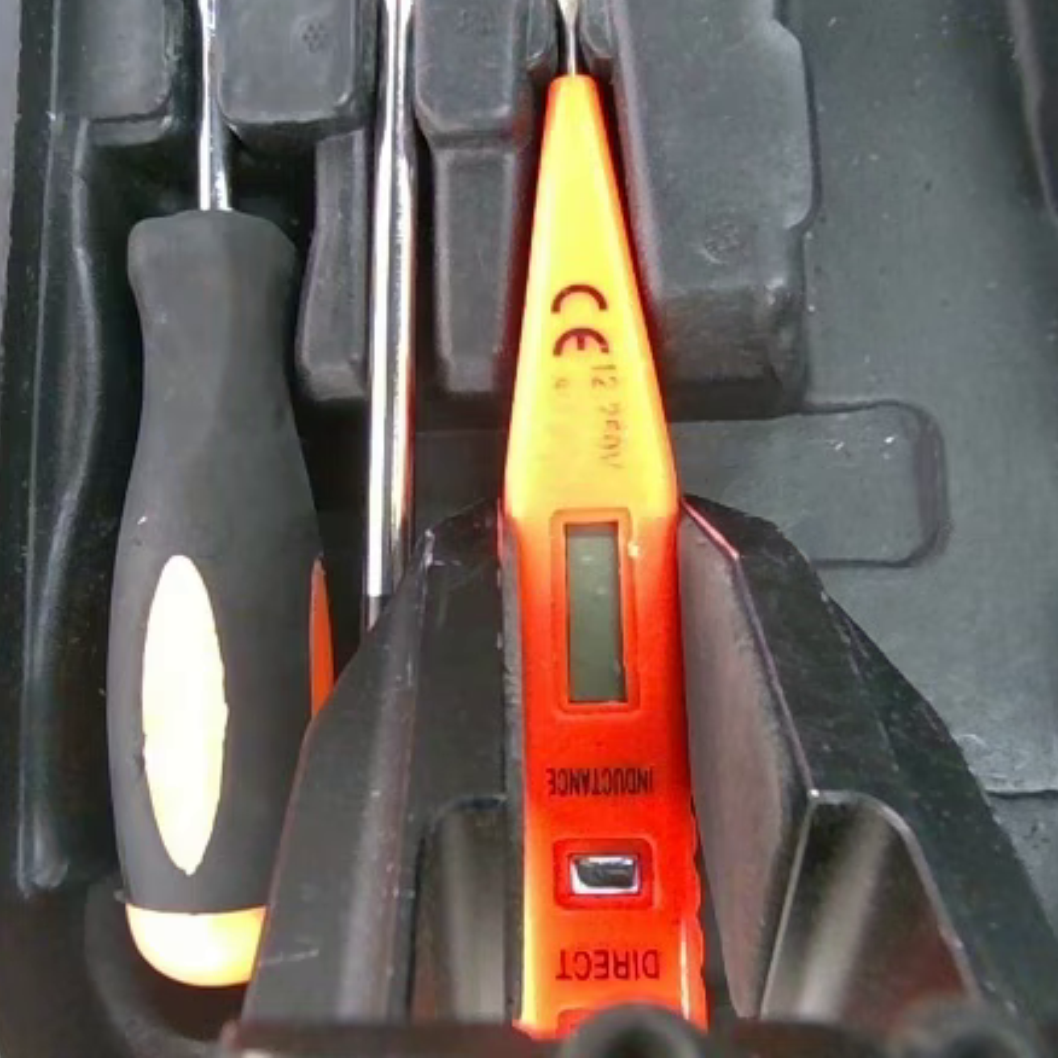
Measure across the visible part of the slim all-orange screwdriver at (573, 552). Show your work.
True span ≈ 1.6 cm
Endpoints: (510, 554), (674, 549)
Span in the image = √((674 − 510)² + (554 − 549)²) = 164 px
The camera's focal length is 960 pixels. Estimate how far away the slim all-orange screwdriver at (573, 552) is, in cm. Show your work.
Depth = focal length × true span / span in the image = 960 × 1.6 / 164 = 9.4 cm
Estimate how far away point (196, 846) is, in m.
0.092
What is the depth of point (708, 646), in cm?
8.0
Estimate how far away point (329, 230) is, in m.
0.106
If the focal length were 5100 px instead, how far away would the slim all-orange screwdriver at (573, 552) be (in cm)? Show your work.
Depth = focal length × true span / span in the image = 5100 × 1.6 / 164 = 49.8 cm
